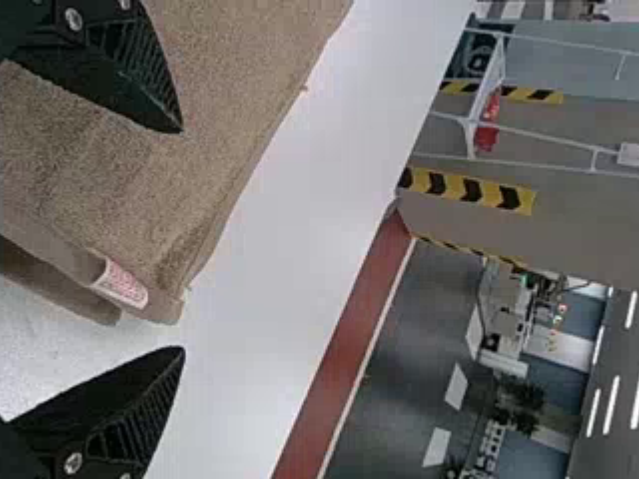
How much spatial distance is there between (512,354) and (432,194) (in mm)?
7436

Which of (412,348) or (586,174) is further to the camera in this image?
(412,348)

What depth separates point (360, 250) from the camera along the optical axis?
1.490 ft

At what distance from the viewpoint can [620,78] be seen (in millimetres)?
2049

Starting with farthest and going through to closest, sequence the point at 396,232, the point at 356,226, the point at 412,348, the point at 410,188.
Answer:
the point at 412,348, the point at 396,232, the point at 410,188, the point at 356,226

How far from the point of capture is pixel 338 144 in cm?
36.8

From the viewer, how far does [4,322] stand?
186 millimetres

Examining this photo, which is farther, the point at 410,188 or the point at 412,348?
the point at 412,348

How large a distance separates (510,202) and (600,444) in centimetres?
933.7

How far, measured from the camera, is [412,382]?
13.737 feet

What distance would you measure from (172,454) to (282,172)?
0.666 ft

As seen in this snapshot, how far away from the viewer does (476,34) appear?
2.577 meters

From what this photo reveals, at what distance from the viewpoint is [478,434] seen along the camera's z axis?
11.471 m

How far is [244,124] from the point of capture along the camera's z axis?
0.262m

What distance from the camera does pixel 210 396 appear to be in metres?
0.310

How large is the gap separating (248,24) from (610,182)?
6.974 feet

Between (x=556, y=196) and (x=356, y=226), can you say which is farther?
(x=556, y=196)

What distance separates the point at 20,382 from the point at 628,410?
950.2 cm

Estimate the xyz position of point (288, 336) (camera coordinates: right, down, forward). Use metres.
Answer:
(-0.026, 0.083, 0.377)

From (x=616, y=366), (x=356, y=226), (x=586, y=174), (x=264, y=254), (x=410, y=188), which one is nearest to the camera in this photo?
(x=264, y=254)

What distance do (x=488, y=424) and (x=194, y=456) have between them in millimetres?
14654

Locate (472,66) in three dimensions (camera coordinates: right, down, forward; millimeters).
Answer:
(906, -1024, 2490)

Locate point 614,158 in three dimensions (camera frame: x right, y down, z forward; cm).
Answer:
(139.0, -38.3, 192.8)
